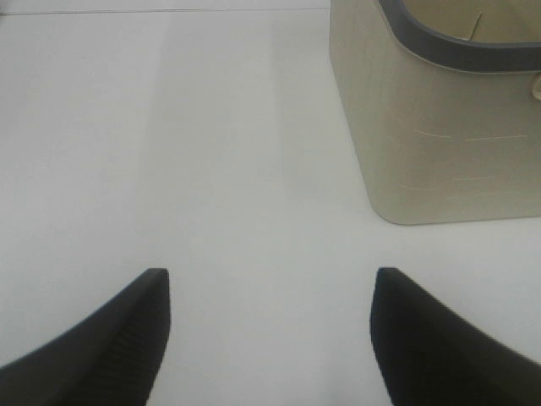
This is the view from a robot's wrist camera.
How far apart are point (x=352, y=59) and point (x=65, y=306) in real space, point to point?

That's roughly 356 millimeters.

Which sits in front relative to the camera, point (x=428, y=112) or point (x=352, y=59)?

The nearer one is point (x=428, y=112).

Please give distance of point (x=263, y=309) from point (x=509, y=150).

The distance is about 230 millimeters.

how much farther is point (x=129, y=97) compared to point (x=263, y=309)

The gap is 182 millimeters.

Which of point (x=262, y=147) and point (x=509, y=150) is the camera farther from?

Point (x=262, y=147) lies farther out.

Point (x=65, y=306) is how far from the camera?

It's 365 millimeters away.

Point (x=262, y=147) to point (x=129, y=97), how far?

Roughly 193 millimeters in a straight line.

